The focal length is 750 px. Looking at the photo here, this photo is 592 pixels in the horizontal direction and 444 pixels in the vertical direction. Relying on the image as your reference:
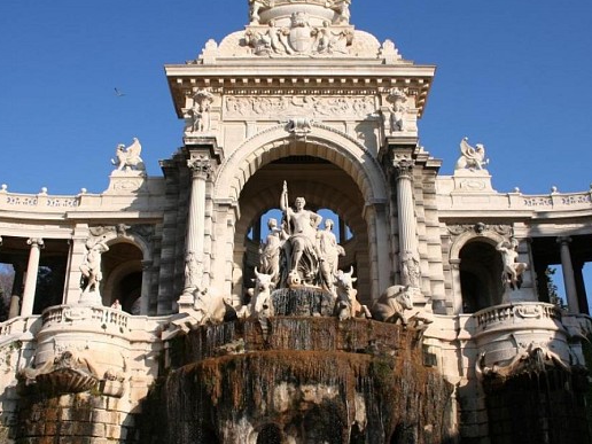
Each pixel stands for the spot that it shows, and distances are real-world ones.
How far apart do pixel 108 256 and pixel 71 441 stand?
18.4 m

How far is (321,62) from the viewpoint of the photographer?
34.9 meters

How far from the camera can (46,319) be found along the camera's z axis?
25478 mm

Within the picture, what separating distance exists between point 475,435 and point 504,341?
10.9 feet

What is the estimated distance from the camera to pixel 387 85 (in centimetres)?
3477

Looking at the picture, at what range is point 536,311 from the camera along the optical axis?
25.3 meters

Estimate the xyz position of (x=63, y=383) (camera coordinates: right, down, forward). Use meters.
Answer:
(-6.98, 4.86, 22.54)

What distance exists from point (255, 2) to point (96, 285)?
18.8m

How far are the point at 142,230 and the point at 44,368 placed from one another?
45.9 feet

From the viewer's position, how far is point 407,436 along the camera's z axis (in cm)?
2112

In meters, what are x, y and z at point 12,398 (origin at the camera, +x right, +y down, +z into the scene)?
(-9.38, 5.84, 24.80)

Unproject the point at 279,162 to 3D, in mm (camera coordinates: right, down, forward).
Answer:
(-828, -2977, 37544)

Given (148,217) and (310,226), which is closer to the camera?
(310,226)

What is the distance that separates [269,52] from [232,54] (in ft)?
5.84

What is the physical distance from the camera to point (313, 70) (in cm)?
3451

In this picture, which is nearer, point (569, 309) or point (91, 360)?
point (91, 360)

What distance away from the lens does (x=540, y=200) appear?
38511 millimetres

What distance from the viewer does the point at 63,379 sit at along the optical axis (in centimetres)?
2250

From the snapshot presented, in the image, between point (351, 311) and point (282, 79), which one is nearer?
point (351, 311)

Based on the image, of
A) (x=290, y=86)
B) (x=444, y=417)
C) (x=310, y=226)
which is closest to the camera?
(x=444, y=417)

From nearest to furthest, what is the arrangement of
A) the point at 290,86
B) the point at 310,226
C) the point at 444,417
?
1. the point at 444,417
2. the point at 310,226
3. the point at 290,86

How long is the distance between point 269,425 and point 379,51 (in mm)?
21727

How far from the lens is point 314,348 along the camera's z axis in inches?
885
